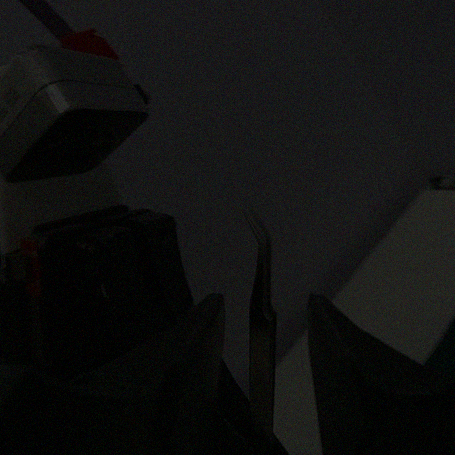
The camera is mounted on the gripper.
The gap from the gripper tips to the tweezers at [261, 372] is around 3.0 centimeters.
